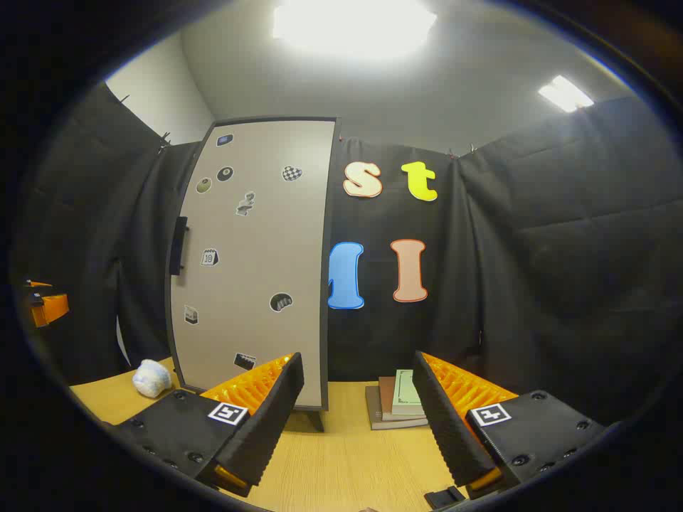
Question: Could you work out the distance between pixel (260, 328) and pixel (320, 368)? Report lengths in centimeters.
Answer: They're about 15.4cm apart.

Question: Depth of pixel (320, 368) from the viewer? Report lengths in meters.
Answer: 0.412m from the camera.

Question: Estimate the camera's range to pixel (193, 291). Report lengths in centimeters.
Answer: Depth: 41.5cm.

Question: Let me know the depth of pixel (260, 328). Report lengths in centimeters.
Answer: Approximately 42.0cm.

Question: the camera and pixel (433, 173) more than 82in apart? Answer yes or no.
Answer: No

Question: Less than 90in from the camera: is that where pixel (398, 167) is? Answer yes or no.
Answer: Yes

